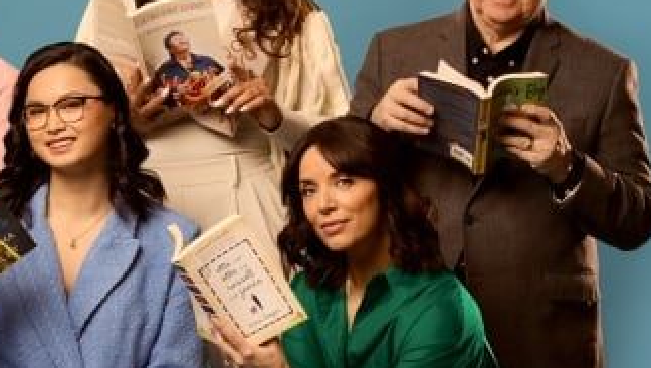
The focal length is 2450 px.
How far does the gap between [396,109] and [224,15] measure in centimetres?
56

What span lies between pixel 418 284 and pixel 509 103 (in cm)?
38

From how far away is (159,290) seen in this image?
4.68 meters

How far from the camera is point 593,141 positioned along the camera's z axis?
478cm

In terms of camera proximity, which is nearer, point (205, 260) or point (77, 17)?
point (205, 260)

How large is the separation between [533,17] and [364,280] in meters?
0.61

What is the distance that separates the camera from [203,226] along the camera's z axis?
4.99 metres

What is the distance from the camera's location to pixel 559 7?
617cm

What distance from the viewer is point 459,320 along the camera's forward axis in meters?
4.50

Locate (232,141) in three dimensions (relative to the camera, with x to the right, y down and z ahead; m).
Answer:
(-0.19, -0.09, 5.03)

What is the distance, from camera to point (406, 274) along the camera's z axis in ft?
15.0

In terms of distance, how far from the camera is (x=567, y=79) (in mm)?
4744

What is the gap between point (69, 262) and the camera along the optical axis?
15.5 ft

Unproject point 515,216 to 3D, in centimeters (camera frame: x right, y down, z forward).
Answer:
(37, 6, 476)

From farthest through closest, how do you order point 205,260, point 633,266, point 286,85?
1. point 633,266
2. point 286,85
3. point 205,260

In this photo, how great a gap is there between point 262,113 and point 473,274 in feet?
1.77

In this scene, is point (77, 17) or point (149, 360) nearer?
point (149, 360)

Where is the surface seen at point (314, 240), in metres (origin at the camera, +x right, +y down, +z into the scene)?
(-0.02, 0.11, 4.66)

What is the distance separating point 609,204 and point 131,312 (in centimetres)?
93

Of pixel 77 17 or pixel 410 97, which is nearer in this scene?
pixel 410 97

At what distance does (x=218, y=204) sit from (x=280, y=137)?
7.3 inches

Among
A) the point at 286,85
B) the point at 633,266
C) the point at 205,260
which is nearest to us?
the point at 205,260

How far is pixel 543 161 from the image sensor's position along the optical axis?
178 inches
